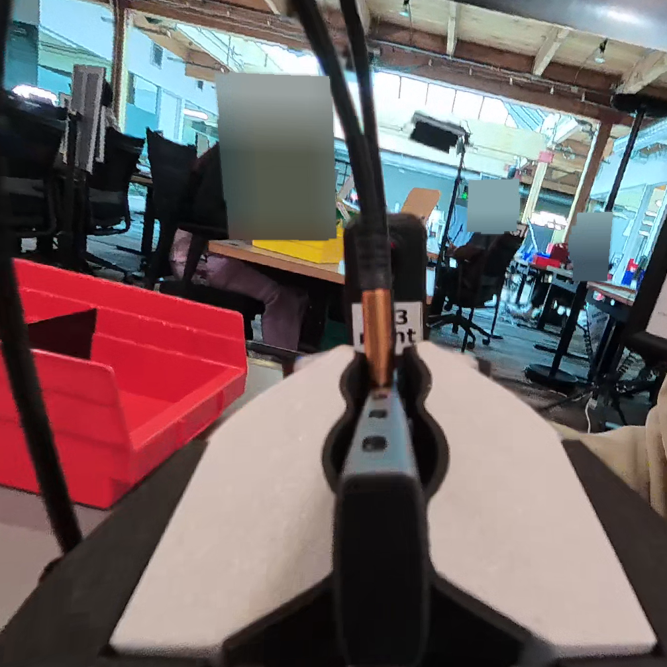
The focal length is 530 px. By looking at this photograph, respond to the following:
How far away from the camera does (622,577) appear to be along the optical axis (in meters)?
0.06

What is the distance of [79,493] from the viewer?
351 mm

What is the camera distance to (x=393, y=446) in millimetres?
72

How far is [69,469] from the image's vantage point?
0.35m

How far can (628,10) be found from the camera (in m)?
3.69

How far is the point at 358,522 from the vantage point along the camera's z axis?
0.06m

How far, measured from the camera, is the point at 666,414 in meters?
0.34

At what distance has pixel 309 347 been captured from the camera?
1943mm

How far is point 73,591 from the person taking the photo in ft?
0.23
